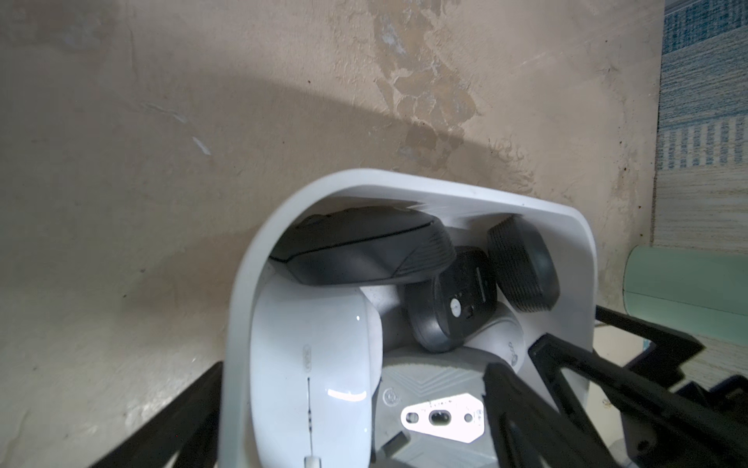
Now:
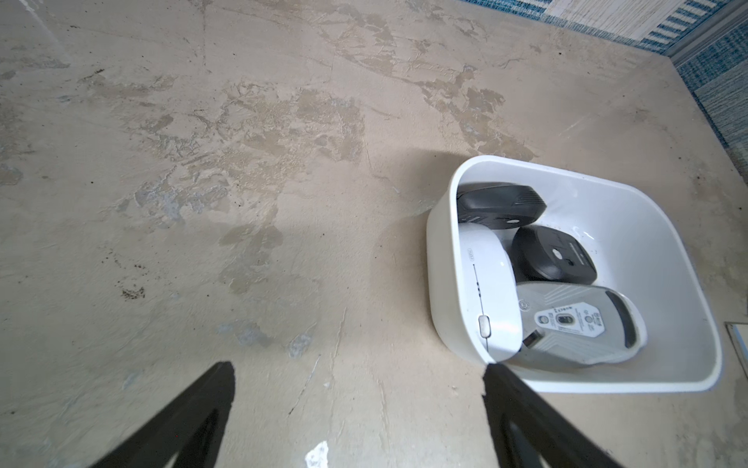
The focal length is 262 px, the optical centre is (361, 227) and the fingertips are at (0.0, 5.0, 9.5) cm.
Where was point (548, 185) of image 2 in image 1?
[472, 205]
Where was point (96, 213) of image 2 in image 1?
out of view
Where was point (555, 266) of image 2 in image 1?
[447, 336]
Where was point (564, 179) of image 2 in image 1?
[497, 205]
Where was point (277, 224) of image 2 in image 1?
out of view
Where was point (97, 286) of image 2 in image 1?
out of view
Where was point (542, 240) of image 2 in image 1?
[440, 293]
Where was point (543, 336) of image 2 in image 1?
[408, 440]
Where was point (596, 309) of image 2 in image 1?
[480, 404]
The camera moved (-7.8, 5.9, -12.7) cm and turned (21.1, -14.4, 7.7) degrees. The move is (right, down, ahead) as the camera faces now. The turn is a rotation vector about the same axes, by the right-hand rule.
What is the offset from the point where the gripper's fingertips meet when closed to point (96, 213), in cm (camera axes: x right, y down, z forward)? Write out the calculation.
In image 1: out of view, so can't triangulate
Depth: about 19.0 cm
Right of the camera = (x - centre x) * depth / focal length = (96 - 361) * 19.0 / 262 = -19.2 cm
Down from the camera = (y - centre y) * depth / focal length = (213 - 227) * 19.0 / 262 = -1.0 cm
From the fingertips = (right, down, depth) - fingertips = (-19.2, -1.0, 19.0) - (0.0, 5.0, 9.5) = (-19.2, -6.0, 9.5) cm
Between the fingers? no
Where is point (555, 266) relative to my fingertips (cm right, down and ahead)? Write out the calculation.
In image 1: (447, 336)
Lens distortion: small
Corrected for the turn = (447, 336) rotated by (-21.1, 14.4, -7.7) degrees = (600, 485)
Parallax in y = 485 - 266 = 219 px
Pixels from centre = 485 - 227 = 258 px
Depth = (focal length * move down - pixels from centre * move ahead) / parallax = (262 * 5.9 - 258 * (-12.7)) / 219 = (1545.8 - (-3276.6)) / 219 = 4822.4 / 219 = 22.0 cm
Right of the camera: about 16.4 cm
Down from the camera: about 3.1 cm
From the fingertips = (right, down, depth) - fingertips = (16.4, 3.1, 22.0) - (0.0, 5.0, 9.5) = (16.4, -1.9, 12.5) cm
Between the fingers? no
